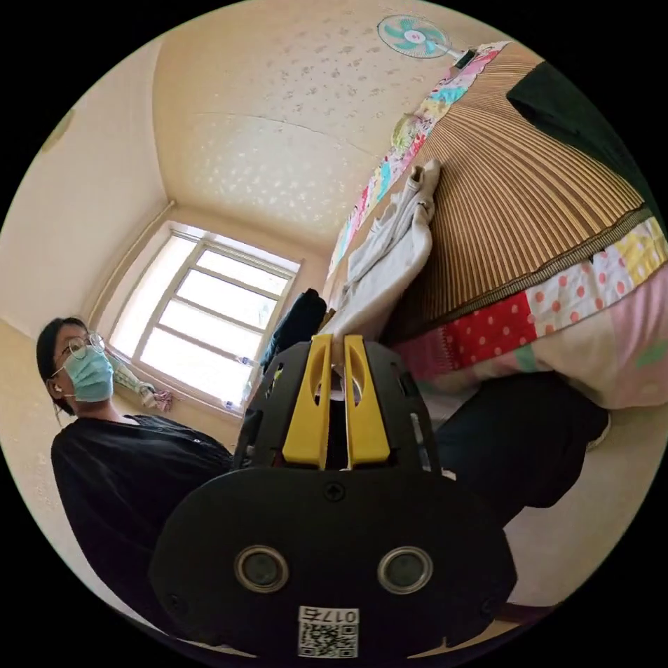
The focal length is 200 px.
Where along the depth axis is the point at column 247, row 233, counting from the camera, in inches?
Depth: 87.2 in.
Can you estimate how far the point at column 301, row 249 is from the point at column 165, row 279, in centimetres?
Looks like 189.3 cm.
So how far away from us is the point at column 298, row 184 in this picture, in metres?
Around 1.669 m.
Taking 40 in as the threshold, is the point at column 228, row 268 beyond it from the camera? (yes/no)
Yes
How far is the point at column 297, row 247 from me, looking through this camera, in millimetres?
Maybe 2398 mm.
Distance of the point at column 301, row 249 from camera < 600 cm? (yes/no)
Yes
